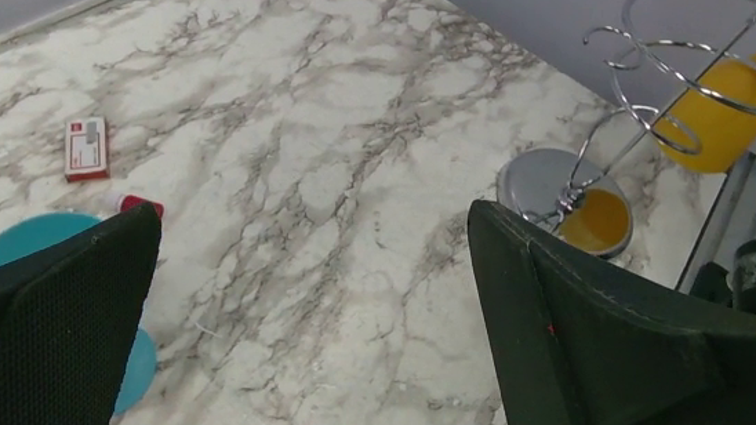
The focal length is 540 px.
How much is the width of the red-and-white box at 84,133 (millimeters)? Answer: 38
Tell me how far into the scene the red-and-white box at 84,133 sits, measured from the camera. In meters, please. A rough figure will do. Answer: 0.53
